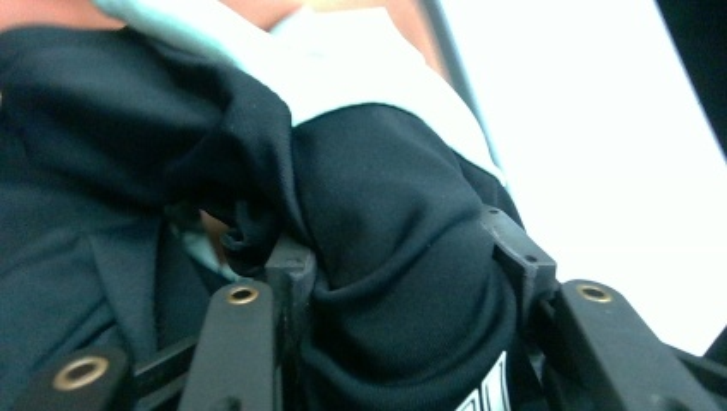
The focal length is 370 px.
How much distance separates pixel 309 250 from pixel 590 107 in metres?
0.43

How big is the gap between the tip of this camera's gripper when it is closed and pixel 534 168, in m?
0.26

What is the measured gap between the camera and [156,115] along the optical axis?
10.2 cm

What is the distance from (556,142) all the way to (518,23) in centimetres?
13.1

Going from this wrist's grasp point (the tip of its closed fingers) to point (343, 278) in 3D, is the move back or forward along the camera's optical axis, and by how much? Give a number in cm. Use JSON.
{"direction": "back", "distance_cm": 3.2}

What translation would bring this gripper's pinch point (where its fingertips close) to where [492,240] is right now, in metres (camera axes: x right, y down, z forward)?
(0.020, 0.000, -0.029)

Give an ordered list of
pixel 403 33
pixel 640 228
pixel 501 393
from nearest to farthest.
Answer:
pixel 501 393, pixel 403 33, pixel 640 228

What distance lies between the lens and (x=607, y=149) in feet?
1.30

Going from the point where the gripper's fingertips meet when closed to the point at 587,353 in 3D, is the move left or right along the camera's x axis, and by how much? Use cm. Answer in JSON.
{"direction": "right", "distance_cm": 2.5}

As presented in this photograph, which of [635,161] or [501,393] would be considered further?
[635,161]

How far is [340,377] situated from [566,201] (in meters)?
0.33

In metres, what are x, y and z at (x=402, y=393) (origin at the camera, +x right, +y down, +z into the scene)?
(0.007, 0.035, 0.070)

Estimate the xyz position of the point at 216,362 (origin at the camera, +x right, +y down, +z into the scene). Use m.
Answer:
(-0.021, 0.023, 0.054)

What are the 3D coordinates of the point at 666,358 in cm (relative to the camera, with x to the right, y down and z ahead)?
(4.4, 2.2, 5.3)

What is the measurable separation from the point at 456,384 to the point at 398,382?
1.1cm

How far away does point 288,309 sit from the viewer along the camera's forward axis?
7.5cm

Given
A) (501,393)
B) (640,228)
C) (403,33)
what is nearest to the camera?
(501,393)

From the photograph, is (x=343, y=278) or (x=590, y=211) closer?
(x=343, y=278)

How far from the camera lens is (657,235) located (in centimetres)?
40.0

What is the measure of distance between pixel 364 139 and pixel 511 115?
0.28 meters

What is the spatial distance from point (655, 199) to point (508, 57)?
0.24m

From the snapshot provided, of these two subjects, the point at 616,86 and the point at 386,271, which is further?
the point at 616,86

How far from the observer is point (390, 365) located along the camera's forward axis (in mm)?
72

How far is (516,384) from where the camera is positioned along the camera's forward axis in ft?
0.25

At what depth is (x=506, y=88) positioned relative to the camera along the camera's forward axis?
0.34 meters

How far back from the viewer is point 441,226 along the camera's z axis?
7.8 cm

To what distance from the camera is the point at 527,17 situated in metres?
0.39
